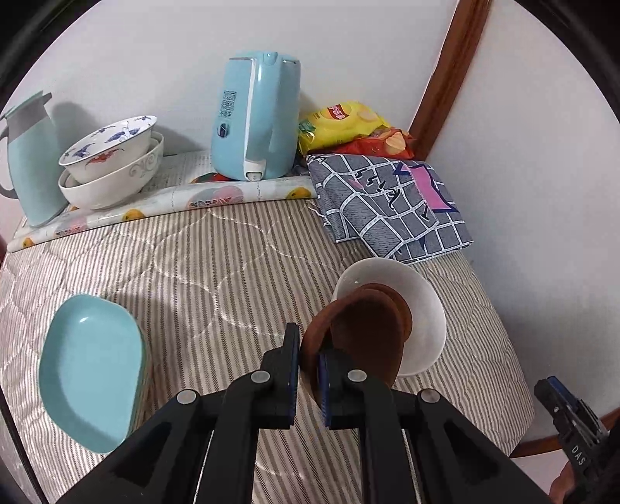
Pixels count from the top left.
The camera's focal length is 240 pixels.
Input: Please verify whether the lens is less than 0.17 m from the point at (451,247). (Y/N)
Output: N
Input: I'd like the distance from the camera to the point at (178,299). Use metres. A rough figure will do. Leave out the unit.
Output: 0.23
